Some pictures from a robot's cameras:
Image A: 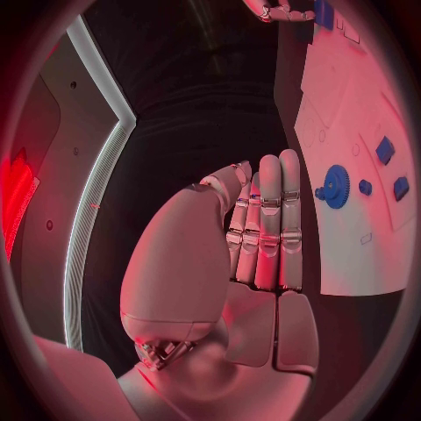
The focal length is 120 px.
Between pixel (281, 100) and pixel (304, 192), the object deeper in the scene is pixel (281, 100).
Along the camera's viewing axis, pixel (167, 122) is 1055 mm out.
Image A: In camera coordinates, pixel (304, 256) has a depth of 248 mm.
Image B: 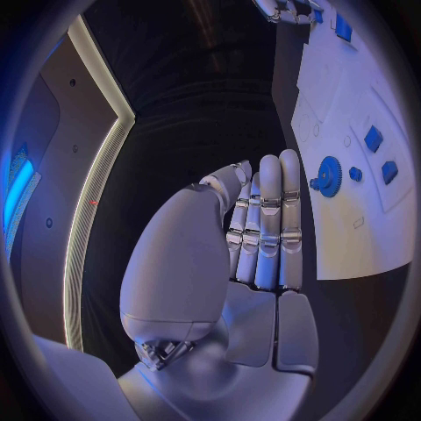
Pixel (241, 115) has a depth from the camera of 812 mm.
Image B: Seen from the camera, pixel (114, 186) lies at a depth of 960 mm.
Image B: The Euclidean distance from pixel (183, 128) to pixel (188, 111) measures 186 mm.
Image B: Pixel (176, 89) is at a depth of 1028 mm.
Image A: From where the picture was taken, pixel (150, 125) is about 1141 mm away.
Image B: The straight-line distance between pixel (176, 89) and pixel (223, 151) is 943 mm.
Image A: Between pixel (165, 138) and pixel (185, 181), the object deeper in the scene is pixel (165, 138).
